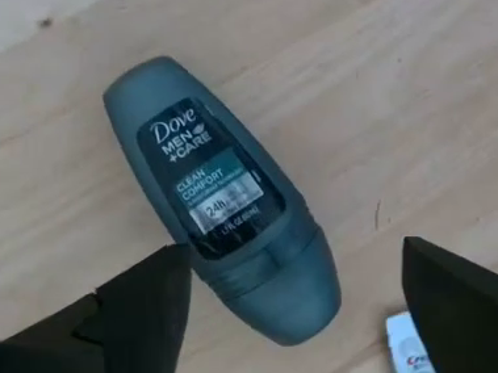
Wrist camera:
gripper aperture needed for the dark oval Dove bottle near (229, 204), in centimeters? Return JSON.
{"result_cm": 4.2}

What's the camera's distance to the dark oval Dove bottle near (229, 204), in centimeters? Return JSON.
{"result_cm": 13.6}

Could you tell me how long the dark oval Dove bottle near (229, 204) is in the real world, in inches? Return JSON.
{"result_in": 4.3}

